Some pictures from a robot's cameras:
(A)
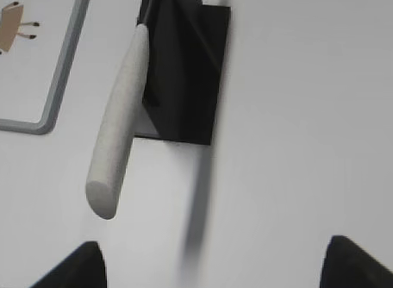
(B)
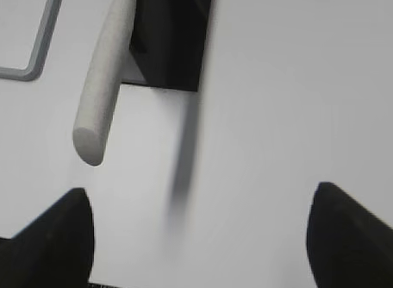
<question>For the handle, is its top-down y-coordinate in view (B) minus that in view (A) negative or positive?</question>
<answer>negative</answer>
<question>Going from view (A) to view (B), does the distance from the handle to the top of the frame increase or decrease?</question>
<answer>decrease</answer>
